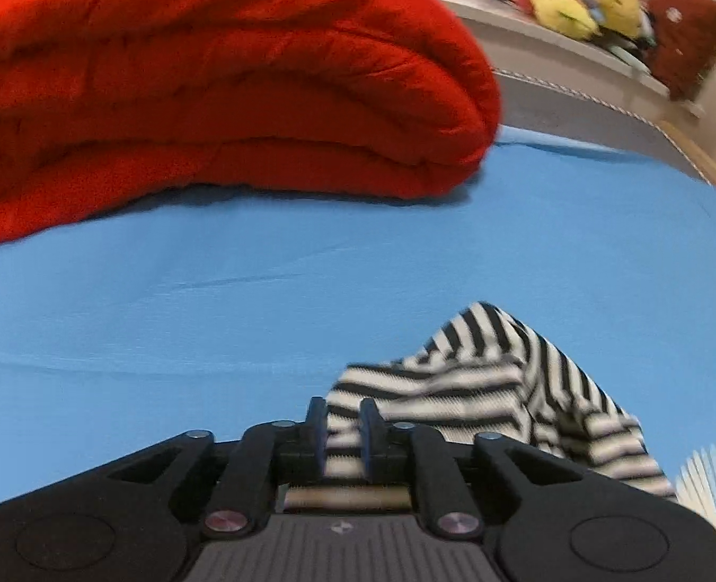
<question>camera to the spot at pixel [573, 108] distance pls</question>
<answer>66.2 cm.</answer>
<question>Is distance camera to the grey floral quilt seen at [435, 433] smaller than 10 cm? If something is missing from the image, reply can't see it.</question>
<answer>can't see it</answer>
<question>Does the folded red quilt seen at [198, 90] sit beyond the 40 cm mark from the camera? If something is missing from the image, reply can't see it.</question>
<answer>No.</answer>
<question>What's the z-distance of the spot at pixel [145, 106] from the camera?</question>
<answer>22.7 cm.</answer>
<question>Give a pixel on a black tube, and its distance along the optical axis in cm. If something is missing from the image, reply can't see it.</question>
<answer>can't see it</answer>
